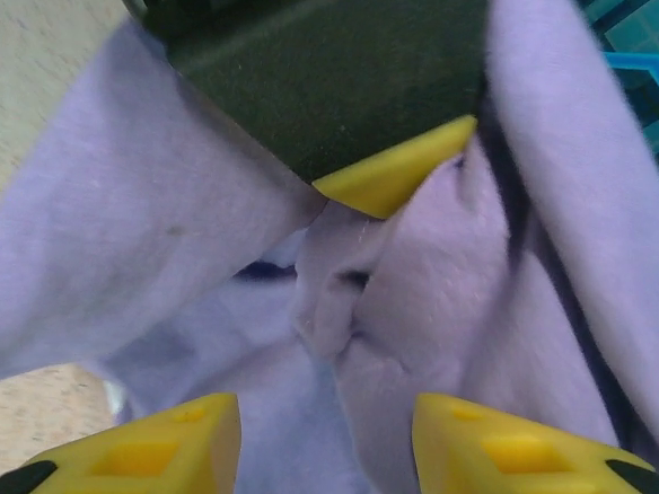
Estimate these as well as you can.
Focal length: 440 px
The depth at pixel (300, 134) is 8.4 cm.
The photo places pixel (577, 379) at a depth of 8.0 cm.
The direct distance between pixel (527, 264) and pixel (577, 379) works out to 2.2 cm.
